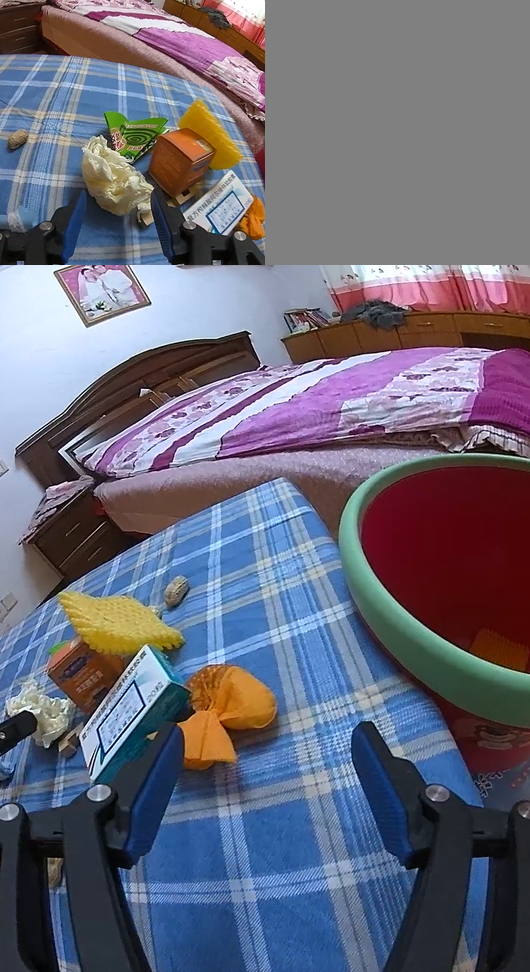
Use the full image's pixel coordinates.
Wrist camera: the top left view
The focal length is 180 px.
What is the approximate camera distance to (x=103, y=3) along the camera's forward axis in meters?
1.321

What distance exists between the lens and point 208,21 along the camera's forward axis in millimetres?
2359

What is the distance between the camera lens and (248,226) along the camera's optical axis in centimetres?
14.7

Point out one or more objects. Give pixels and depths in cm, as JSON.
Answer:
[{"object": "torn green mosquito-coil wrapper", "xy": [137, 136], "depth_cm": 20.0}, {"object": "blue plaid tablecloth", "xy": [14, 96], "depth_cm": 19.9}, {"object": "peanut shell", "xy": [18, 138], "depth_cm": 15.1}, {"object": "orange carton", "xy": [179, 164], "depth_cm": 14.6}, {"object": "yellow bumpy sponge", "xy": [210, 136], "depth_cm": 16.0}, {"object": "crumpled cream tissue", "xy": [114, 179], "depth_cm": 12.0}]

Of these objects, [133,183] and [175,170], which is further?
[175,170]

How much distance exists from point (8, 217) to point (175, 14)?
11.624 feet

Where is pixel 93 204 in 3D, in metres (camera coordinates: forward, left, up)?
(0.143, 0.035, -0.064)

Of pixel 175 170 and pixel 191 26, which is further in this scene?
pixel 191 26

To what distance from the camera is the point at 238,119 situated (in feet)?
1.997

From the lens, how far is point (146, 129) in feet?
0.663

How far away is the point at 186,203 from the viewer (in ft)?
0.568

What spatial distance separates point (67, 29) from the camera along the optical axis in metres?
1.012

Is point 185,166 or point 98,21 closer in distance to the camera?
point 185,166

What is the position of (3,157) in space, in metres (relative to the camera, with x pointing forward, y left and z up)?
(0.141, 0.130, -0.022)

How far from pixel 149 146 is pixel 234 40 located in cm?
307.2

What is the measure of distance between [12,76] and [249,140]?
777 millimetres

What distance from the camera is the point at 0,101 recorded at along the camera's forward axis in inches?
7.32

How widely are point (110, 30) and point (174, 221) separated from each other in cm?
101.3
